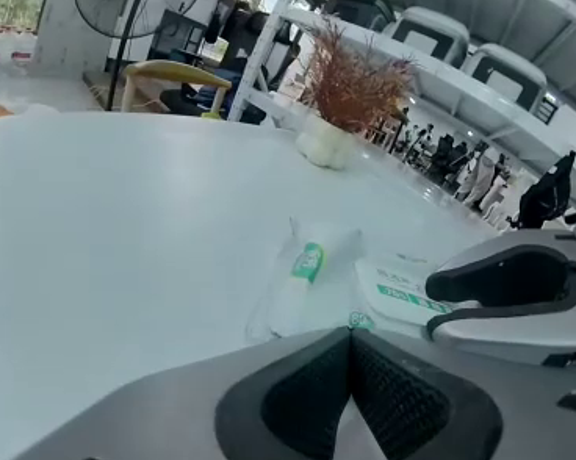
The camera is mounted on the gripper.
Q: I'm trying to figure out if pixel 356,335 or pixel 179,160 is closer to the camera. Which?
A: pixel 356,335
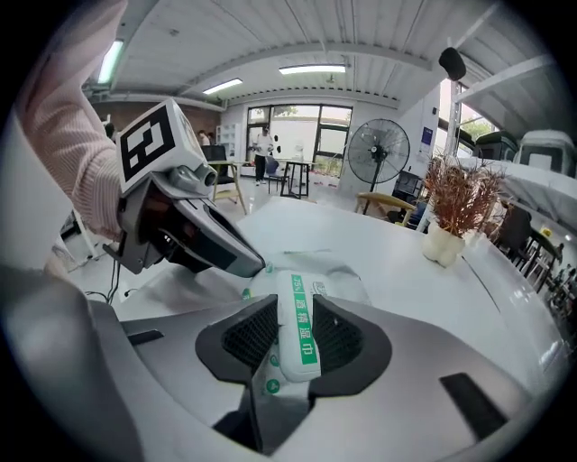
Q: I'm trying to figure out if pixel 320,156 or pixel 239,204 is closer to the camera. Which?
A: pixel 239,204
